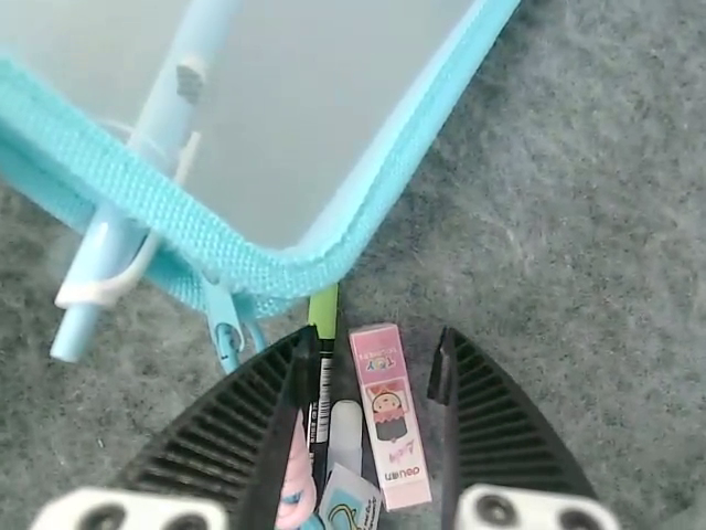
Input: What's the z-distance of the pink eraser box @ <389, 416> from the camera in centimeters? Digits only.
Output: 16.3
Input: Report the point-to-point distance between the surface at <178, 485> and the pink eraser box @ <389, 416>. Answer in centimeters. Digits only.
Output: 9.1
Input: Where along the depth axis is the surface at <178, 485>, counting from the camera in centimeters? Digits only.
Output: 8.1
